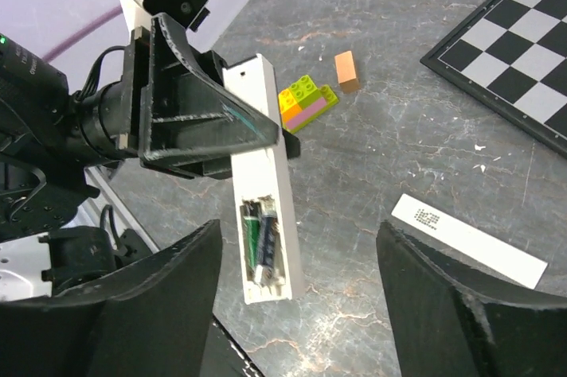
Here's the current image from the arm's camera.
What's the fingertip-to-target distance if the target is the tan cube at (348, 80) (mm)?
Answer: 350 mm
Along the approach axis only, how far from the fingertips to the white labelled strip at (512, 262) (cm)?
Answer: 7.0 cm
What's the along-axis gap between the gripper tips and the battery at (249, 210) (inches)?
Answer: 1.4 in
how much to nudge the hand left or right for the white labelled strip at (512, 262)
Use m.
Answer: right by 0.202 m
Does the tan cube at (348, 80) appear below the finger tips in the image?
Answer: no
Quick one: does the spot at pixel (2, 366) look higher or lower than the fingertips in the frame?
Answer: lower
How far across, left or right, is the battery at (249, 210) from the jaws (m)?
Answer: left by 0.030 m
